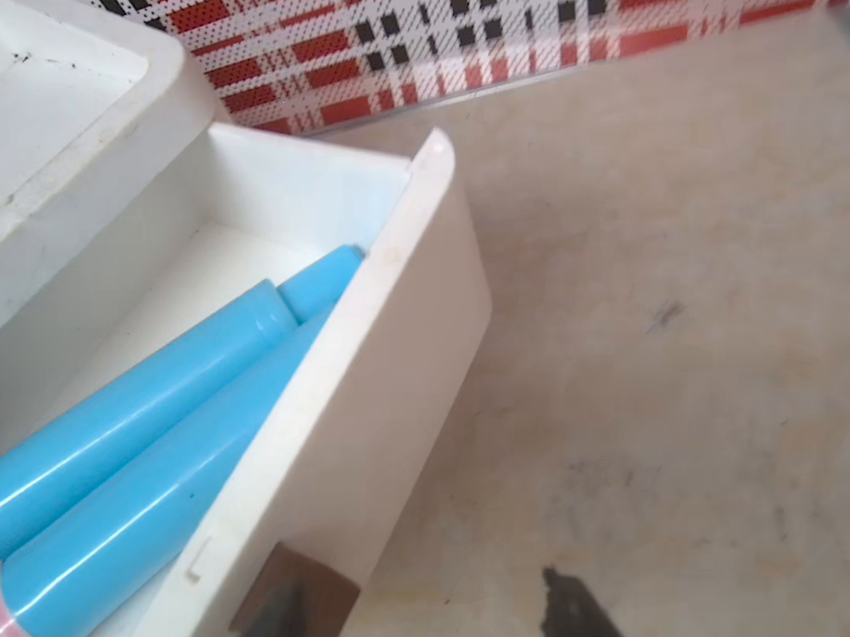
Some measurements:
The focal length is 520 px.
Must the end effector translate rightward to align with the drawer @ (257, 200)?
No
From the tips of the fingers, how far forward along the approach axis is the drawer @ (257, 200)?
17.1 centimetres
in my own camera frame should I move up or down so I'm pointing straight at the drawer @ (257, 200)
Up
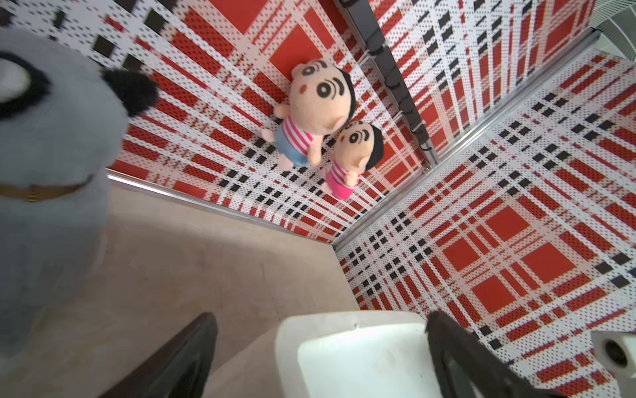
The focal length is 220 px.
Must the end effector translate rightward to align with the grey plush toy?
No
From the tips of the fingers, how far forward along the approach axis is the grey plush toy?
11.3 centimetres
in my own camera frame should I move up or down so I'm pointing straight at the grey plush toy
Up
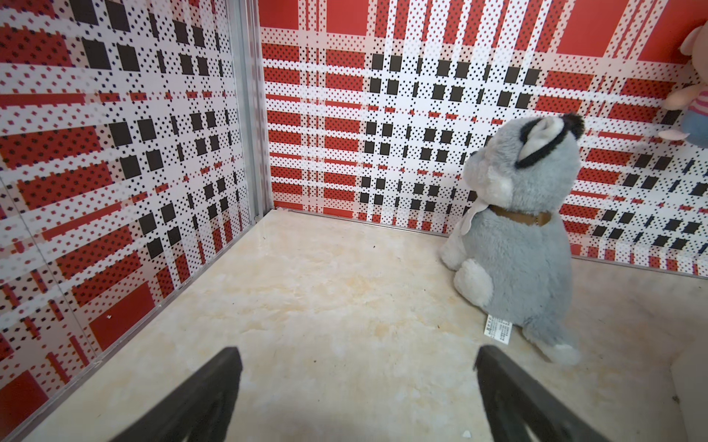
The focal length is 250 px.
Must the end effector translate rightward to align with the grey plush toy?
Yes
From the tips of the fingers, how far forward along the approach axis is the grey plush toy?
18.1 centimetres
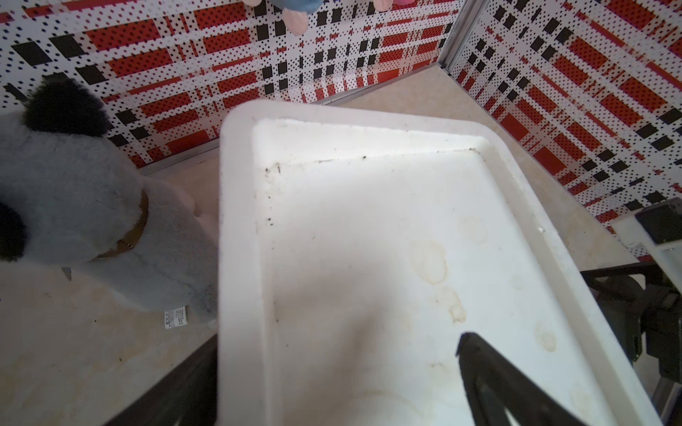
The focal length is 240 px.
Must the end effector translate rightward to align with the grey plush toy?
No
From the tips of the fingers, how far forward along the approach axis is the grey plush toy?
10.9 centimetres
